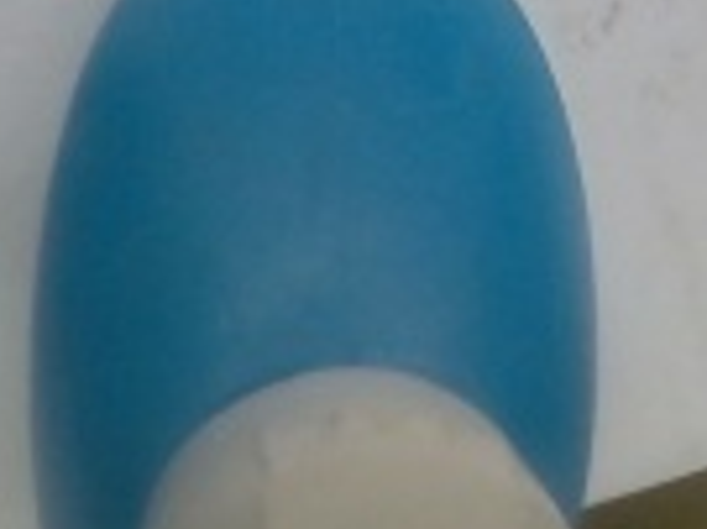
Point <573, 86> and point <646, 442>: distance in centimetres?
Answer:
Close to 10.6 centimeters.
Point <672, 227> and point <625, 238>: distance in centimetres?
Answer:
Close to 1.3 centimeters.
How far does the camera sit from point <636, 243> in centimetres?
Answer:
Around 31.5 centimeters.
